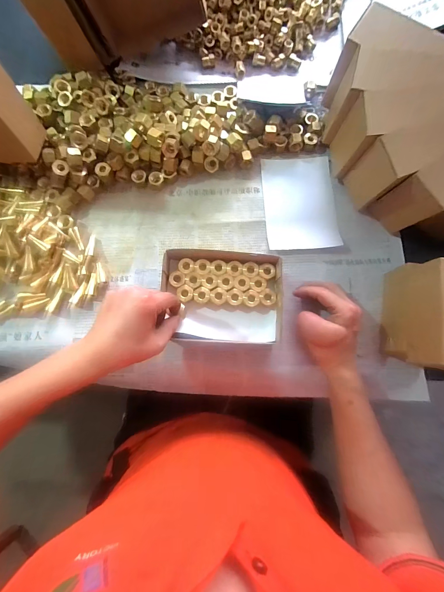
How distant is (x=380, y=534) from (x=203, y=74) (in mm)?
706

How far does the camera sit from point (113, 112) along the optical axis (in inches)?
16.88

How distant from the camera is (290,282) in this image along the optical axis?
0.414 meters

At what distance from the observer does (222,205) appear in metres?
0.439

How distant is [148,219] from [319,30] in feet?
1.521

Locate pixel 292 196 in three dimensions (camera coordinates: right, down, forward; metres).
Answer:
(0.112, -0.157, 0.445)

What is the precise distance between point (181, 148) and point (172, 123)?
4.5 centimetres

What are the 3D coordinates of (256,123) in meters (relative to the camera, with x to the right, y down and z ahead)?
(0.052, -0.261, 0.428)

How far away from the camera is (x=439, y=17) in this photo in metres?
0.381

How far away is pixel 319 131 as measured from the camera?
1.481ft

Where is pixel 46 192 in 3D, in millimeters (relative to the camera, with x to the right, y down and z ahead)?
(-264, -155, 425)

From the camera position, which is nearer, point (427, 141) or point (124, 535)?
point (124, 535)

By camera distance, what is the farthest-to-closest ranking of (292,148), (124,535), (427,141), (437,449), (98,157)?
(437,449)
(292,148)
(98,157)
(427,141)
(124,535)

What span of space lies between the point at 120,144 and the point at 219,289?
0.257m

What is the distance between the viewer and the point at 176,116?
44.7 cm

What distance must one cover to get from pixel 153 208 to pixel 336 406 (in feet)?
1.272

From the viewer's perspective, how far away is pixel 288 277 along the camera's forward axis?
418 mm

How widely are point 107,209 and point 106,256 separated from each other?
76 millimetres

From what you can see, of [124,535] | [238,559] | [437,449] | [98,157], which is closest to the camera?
[238,559]

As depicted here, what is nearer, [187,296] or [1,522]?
[187,296]

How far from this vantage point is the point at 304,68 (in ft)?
1.603

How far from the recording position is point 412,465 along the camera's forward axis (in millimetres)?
1095
